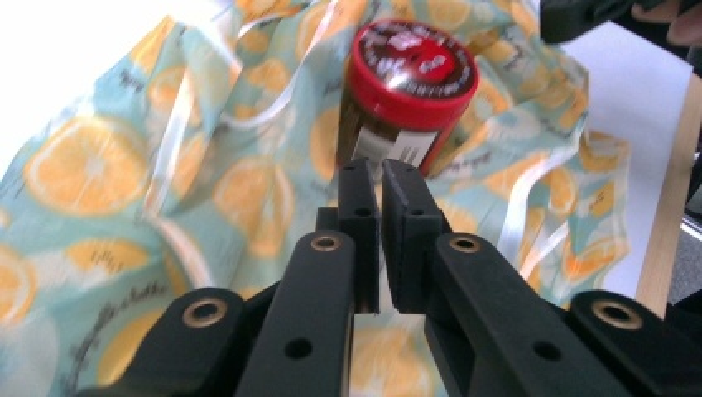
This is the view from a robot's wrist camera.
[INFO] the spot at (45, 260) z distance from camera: 13.3 cm
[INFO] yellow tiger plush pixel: Not in view
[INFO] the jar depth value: 16.7 cm
